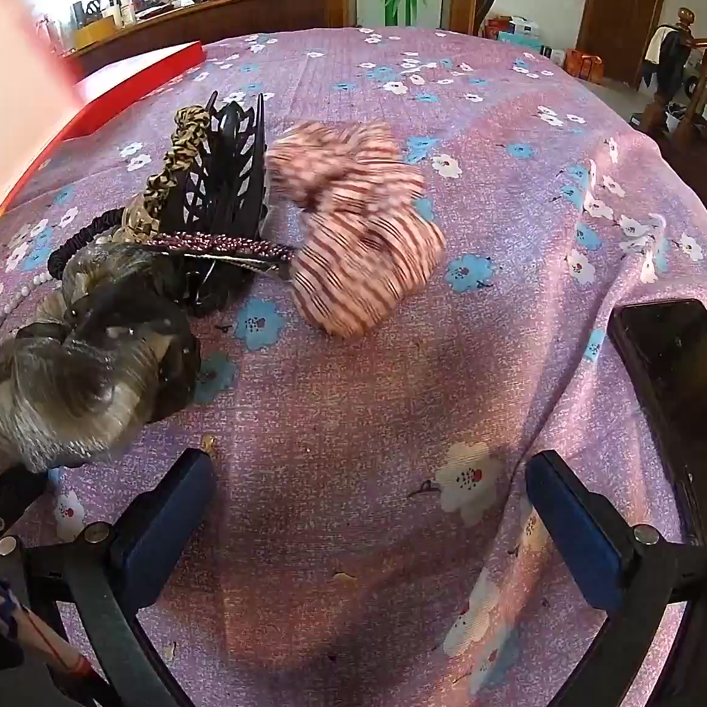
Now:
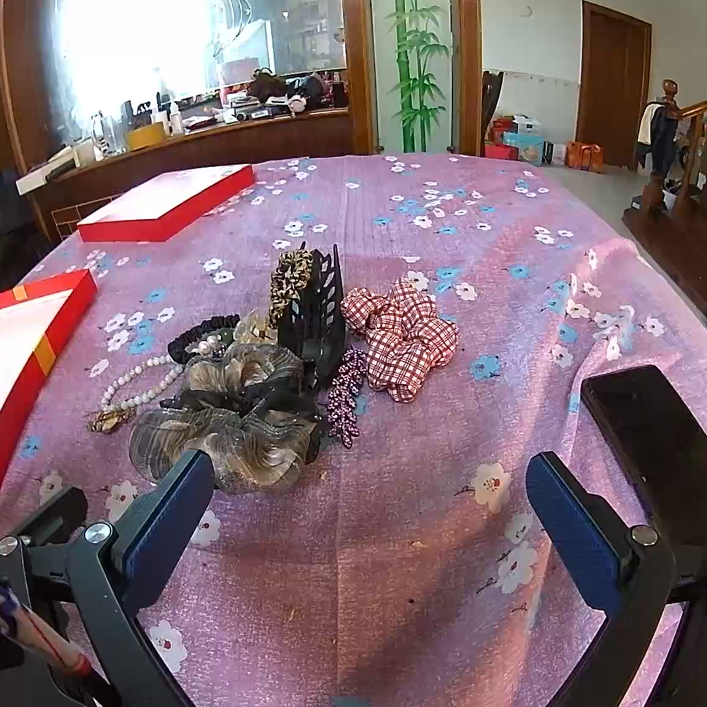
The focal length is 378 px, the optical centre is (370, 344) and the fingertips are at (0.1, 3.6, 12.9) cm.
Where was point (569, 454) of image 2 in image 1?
[590, 424]
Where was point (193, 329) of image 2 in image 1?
[82, 231]
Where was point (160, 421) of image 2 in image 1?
out of view
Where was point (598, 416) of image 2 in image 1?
[634, 367]
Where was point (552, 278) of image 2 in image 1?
[566, 162]
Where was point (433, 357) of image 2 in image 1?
[392, 256]
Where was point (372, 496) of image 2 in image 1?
[276, 485]
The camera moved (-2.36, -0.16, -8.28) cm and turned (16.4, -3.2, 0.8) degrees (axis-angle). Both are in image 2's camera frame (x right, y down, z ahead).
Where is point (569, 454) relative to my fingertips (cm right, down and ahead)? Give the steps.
Match in image 1: (590, 424)
Lens distortion: large, but it mostly cancels out here
Without the rotation = (590, 424) rotated by (-16.4, 3.2, -0.8) degrees = (649, 550)
Shift in y = 550 − 454 = 96 px
Pixels from centre = 550 − 344 = 206 px
Depth = (focal length × move down − pixels from centre × move ahead) ÷ shift = (378 × (-0.16) − 206 × (-8.28)) ÷ 96 = (-60.48 − (-1705.68)) ÷ 96 = 1645.2 ÷ 96 = 17.1 cm
Right of the camera ≈ 10.3 cm
Down from the camera ≈ 5.8 cm
Offset = (right, down, depth) − fingertips = (10.3, 5.8, 17.1) − (0.1, 3.6, 12.9) = (10.2, 2.2, 4.2) cm
Between the fingers? no
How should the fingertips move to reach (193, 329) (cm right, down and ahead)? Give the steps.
Match in image 1: (82, 231)
Lens distortion: too large to triangulate
Depth ≈ 27.1 cm
Right of the camera ≈ -13.8 cm
Down from the camera ≈ -1.2 cm
Offset = (right, down, depth) − fingertips = (-13.8, -1.2, 27.1) − (0.1, 3.6, 12.9) = (-13.9, -4.8, 14.2) cm
Between the fingers? no
